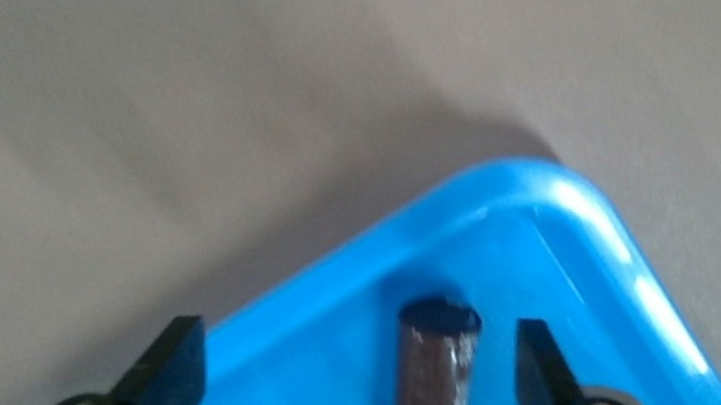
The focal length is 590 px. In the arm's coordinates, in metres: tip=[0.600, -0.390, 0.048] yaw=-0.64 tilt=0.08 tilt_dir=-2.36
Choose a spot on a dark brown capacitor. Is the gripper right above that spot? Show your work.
Dark brown capacitor: pixel (440, 330)
Going straight down, the gripper lands at: (369, 282)
Offset right in the image ≈ 0.025 m
Offset up in the image ≈ -0.008 m
Image right, in the arm's axes = (cos(yaw), sin(yaw)) = (cos(-0.64), sin(-0.64)) = (0.802, -0.597)
Image up, in the arm's axes = (-sin(yaw), cos(yaw)) = (0.597, 0.802)
Move = offset right * image right + offset up * image up = 0.025 * (0.802, -0.597) + (-0.008) * (0.597, 0.802) = (0.015, -0.021) m
Goal = tip + move = (0.600, -0.390) + (0.015, -0.021) = (0.615, -0.411) m
Distance to move = sqrt(0.015^2 + (-0.021)^2) = 0.026 m
Lined up (within 0.02 m)? 0.026 >= 0.02, so no
